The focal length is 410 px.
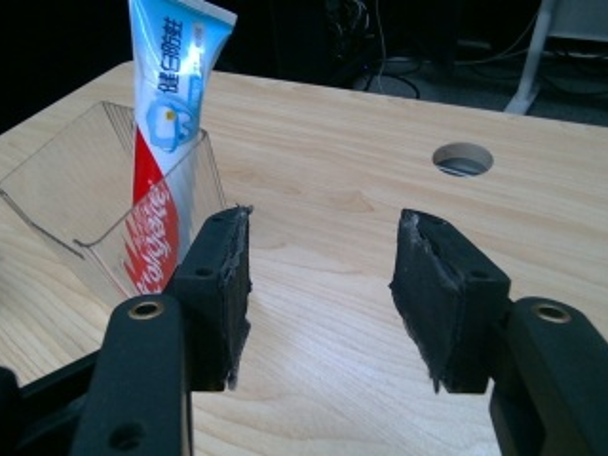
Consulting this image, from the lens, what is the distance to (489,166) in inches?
14.24

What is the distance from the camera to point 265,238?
12.89 inches

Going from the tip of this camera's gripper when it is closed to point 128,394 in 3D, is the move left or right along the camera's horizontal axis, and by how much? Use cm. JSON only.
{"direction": "left", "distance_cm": 2.7}

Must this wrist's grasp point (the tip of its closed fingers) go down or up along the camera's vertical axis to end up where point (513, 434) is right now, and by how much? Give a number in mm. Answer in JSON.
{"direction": "down", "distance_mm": 26}

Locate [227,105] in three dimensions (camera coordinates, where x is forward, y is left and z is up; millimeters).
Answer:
(488, 92, 146)

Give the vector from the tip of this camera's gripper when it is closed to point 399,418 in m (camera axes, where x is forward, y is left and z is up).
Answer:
(0.108, -0.046, -0.095)

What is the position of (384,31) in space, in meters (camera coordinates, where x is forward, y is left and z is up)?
(1.810, -0.352, 0.859)

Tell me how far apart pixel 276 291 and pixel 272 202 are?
0.10 m

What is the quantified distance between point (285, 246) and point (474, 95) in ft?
4.99

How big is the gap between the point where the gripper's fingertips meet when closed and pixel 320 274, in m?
0.18

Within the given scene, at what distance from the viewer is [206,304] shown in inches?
2.84

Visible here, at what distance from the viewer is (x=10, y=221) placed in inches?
15.30

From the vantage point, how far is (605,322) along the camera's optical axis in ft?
0.80

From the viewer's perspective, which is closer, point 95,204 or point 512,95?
point 95,204

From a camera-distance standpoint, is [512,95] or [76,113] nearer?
[76,113]

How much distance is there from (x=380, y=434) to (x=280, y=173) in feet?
0.78

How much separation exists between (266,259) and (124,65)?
1.611 ft

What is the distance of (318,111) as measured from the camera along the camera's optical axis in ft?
1.48

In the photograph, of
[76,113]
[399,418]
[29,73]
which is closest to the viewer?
[399,418]

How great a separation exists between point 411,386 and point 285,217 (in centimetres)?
16.4

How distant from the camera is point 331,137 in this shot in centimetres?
41.3

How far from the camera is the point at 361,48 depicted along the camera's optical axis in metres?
1.74

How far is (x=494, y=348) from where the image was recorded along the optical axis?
0.243 ft

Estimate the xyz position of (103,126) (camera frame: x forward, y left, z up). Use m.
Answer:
(0.282, 0.140, 0.071)

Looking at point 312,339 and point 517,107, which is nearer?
point 312,339

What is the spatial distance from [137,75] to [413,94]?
1.59 meters

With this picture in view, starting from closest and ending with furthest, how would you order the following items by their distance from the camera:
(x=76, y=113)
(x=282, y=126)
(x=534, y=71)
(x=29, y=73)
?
(x=282, y=126), (x=76, y=113), (x=29, y=73), (x=534, y=71)
